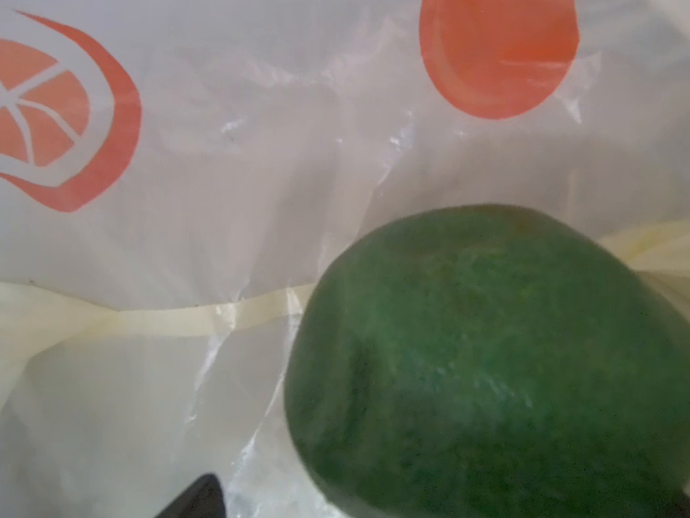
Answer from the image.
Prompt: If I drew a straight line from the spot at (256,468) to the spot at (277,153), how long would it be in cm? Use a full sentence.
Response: Measured point to point, the spot at (256,468) and the spot at (277,153) are 9.4 centimeters apart.

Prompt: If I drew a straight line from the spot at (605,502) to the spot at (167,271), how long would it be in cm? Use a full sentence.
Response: Measured point to point, the spot at (605,502) and the spot at (167,271) are 14.8 centimeters apart.

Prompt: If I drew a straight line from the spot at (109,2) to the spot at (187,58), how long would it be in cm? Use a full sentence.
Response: Measured point to point, the spot at (109,2) and the spot at (187,58) are 4.4 centimeters apart.

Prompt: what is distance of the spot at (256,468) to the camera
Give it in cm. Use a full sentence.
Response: By my estimate, the spot at (256,468) is 14.8 centimeters from the camera.

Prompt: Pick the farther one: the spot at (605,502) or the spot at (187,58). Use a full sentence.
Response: Between the spot at (605,502) and the spot at (187,58), the object deeper in the scene is the spot at (187,58).

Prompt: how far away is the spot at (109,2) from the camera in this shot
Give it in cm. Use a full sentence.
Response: Looking through the camera, the spot at (109,2) is about 18.7 centimeters away.

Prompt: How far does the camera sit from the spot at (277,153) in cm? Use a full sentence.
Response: The spot at (277,153) lies at roughly 15.3 centimeters from the camera.

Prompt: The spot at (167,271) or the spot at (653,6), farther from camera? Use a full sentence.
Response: Of the pair the spot at (167,271) and the spot at (653,6), the one farther out is the spot at (167,271).

